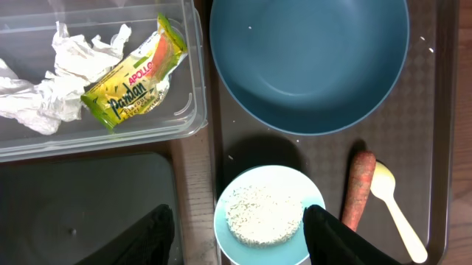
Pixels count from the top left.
### Suppose the yellow-green wrapper near (136, 76) and the orange carrot near (358, 187) swapped spots. In the image, which side of the yellow-green wrapper near (136, 76) would the orange carrot near (358, 187) then be on: left or right?
Options: right | left
left

### If one person said the yellow-green wrapper near (136, 76) is left of the pale yellow spoon near (394, 206) and another said the pale yellow spoon near (394, 206) is left of the yellow-green wrapper near (136, 76), which claim would be right, the first claim or the second claim?
Options: the second claim | the first claim
the first claim

